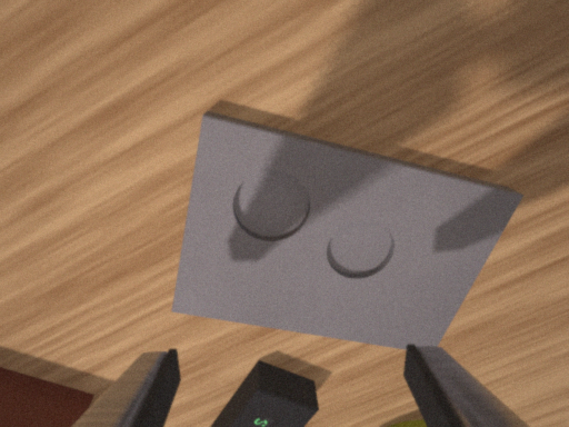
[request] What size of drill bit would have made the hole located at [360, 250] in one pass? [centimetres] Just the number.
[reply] 2.6
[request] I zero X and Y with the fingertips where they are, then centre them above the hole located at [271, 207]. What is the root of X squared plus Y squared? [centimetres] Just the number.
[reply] 3.0
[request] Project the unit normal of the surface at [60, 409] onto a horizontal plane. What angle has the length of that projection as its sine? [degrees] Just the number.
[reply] 90
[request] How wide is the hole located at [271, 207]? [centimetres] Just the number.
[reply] 2.7
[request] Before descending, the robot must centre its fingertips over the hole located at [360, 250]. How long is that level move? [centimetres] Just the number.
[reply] 3.1
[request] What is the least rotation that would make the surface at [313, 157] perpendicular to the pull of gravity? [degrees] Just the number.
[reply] 0
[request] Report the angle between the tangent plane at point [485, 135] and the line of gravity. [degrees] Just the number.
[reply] 90
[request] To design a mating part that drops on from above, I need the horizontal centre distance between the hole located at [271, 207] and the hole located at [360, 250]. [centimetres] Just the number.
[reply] 3.8
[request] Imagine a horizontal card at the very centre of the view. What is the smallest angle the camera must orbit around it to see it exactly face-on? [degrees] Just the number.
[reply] 24
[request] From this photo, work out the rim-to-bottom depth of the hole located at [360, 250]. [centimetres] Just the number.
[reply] 0.4
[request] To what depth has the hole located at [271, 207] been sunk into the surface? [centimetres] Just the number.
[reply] 0.4
